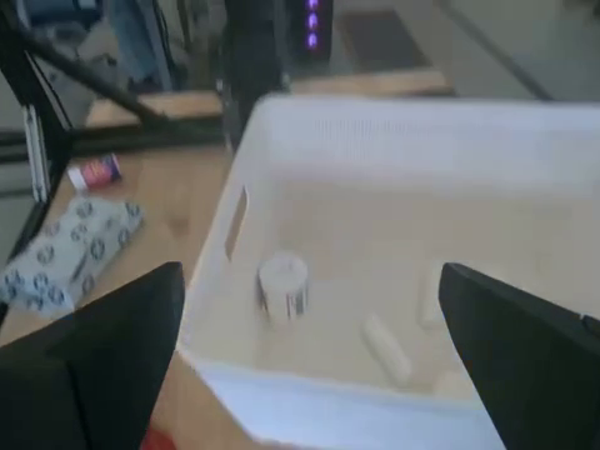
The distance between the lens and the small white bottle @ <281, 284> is 418mm.
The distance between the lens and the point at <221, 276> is 353mm.
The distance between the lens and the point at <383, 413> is 255mm.
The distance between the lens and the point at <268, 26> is 586mm.
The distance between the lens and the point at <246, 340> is 455mm.
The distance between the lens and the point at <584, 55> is 2517mm.
